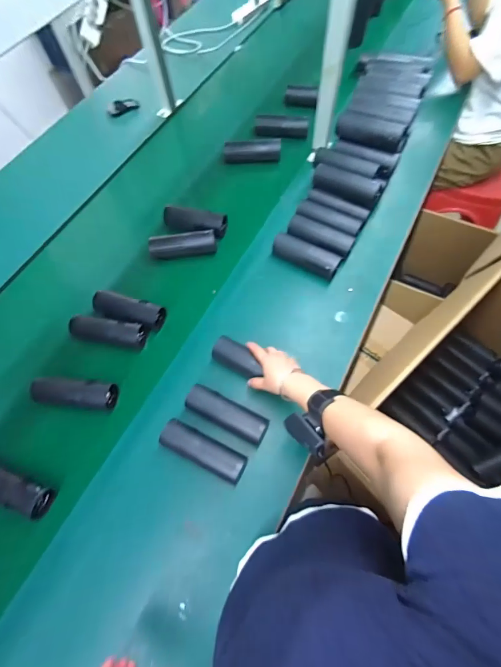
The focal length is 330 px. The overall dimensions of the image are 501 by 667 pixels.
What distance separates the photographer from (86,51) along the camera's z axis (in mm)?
1586

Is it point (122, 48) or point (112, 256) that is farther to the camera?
point (122, 48)

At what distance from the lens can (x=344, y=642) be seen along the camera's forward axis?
19.7 cm

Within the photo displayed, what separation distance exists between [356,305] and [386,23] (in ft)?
4.621

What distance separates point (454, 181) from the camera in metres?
1.276

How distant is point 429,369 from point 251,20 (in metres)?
1.540

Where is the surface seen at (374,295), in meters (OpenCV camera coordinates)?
(0.286, -0.088, 0.758)

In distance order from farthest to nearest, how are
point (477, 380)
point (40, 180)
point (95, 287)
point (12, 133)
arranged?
point (12, 133)
point (40, 180)
point (95, 287)
point (477, 380)

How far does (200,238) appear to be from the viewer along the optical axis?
818 millimetres

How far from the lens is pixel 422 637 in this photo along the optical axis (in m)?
0.177

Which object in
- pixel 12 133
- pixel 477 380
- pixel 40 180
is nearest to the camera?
pixel 477 380

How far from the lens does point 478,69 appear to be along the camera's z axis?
40.11 inches

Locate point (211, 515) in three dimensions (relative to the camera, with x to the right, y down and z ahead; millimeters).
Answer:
(-72, 340, 612)

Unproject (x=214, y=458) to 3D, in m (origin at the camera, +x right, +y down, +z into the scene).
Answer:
(-0.067, 0.229, 0.601)

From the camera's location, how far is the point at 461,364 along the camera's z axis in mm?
1004

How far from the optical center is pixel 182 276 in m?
0.867

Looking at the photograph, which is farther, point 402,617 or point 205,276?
point 205,276

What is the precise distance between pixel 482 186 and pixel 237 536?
1.499m

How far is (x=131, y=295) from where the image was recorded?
80.5 cm

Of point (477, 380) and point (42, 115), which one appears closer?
point (477, 380)

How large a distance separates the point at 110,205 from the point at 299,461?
107.2 cm

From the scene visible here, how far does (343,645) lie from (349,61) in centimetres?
183.5

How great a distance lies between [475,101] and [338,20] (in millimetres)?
670
